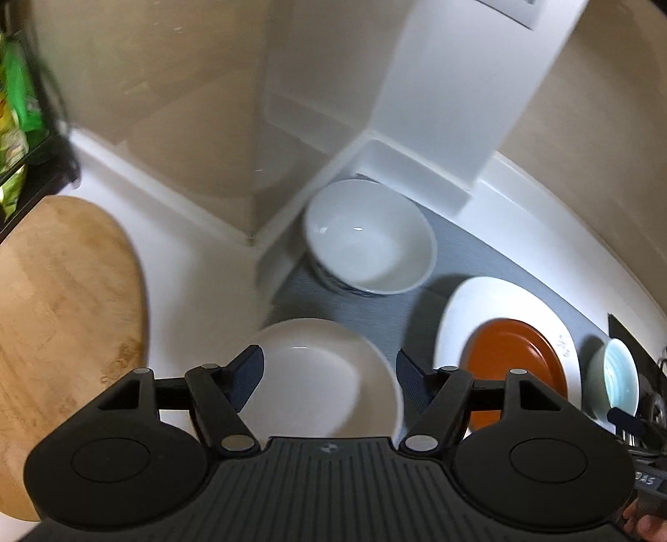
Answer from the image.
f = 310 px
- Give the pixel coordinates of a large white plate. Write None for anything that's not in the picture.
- (492, 300)
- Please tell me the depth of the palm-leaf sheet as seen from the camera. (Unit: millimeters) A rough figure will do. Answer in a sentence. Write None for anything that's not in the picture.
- None
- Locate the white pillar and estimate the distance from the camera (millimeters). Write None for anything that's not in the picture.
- (450, 96), 278 mm
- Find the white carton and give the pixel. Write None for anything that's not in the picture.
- None
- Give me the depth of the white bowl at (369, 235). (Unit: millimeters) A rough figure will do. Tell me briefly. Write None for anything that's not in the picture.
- Close to 318 mm.
